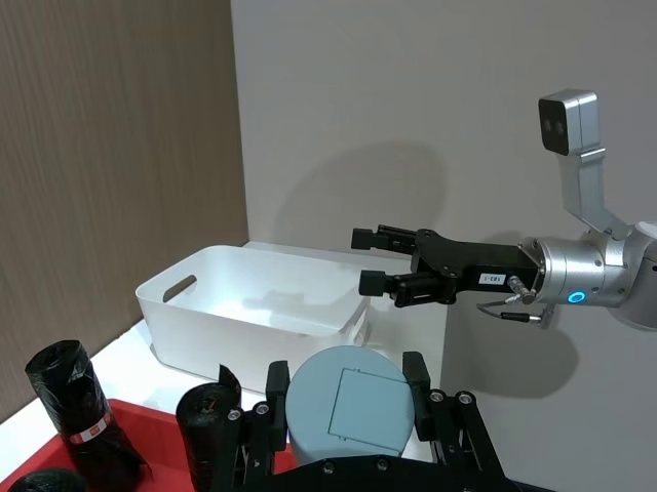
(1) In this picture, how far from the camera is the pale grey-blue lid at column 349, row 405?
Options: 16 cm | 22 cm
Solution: 16 cm
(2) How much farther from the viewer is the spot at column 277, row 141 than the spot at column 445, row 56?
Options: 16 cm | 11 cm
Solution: 16 cm
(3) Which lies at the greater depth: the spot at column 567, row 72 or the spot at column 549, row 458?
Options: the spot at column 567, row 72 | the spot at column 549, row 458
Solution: the spot at column 549, row 458
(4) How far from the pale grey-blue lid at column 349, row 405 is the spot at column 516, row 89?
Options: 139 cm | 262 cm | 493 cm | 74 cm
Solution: 74 cm
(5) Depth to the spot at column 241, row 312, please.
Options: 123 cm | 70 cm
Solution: 70 cm
